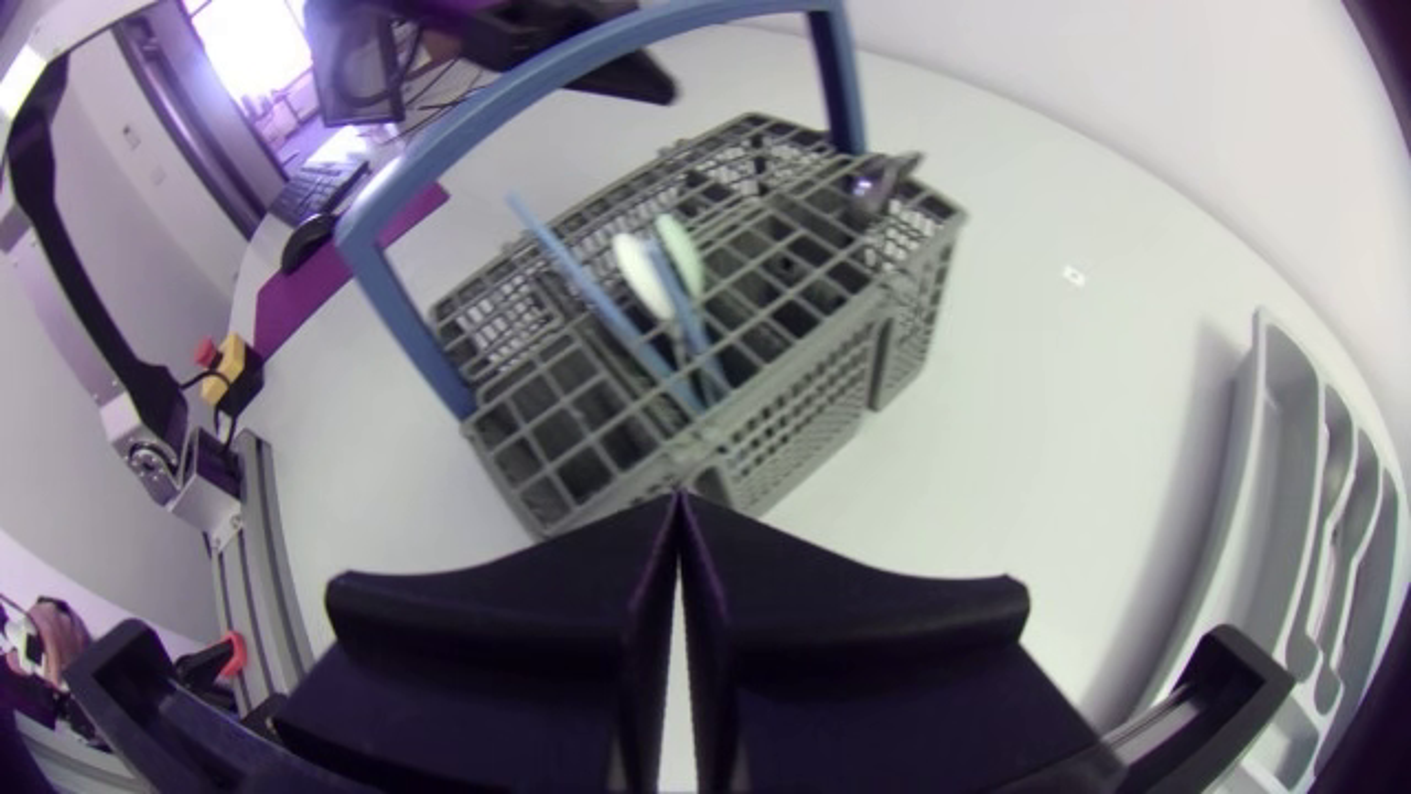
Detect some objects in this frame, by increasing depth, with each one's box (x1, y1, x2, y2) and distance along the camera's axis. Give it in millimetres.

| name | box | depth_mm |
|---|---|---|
| purple mouse pad | [254, 183, 448, 357] | 535 |
| black computer mouse | [280, 214, 337, 273] | 576 |
| black keyboard | [269, 161, 370, 227] | 728 |

